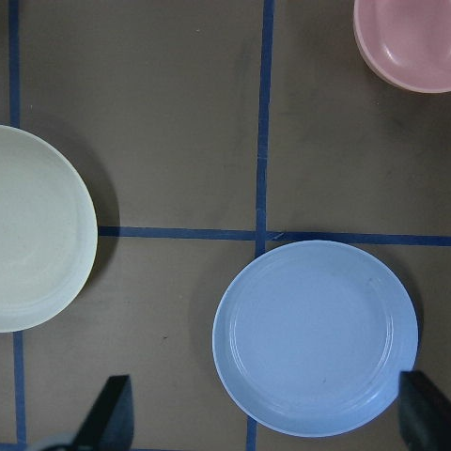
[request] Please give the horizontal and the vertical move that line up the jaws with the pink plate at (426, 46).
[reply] Roughly 0.170 metres right and 0.196 metres up.
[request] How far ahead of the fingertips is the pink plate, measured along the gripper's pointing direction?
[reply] The pink plate: 0.271 metres.
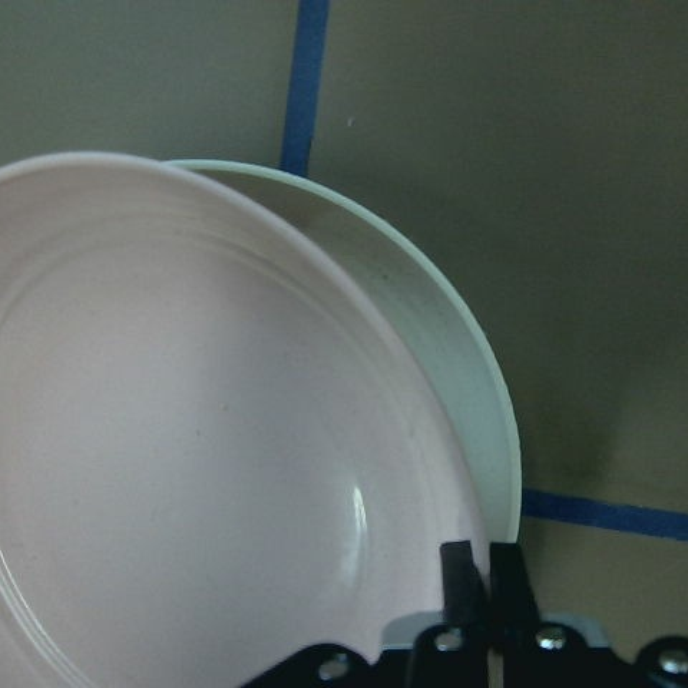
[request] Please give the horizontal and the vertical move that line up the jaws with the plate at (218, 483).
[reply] Roughly 0.073 metres left and 0.015 metres up.
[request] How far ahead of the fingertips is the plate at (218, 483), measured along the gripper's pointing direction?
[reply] The plate at (218, 483): 0.031 metres.
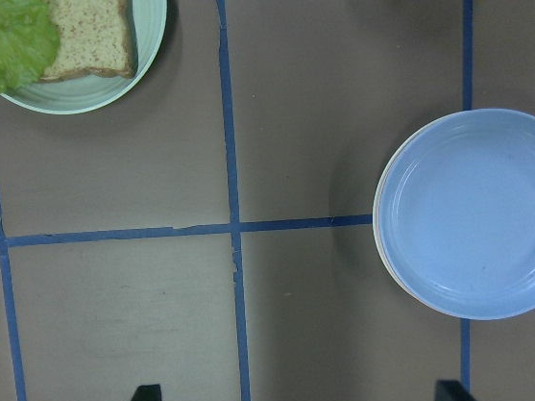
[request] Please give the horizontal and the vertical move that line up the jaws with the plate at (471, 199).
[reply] Roughly 0.202 metres right and 0.057 metres up.
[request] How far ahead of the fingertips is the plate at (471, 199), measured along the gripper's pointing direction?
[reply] The plate at (471, 199): 0.309 metres.
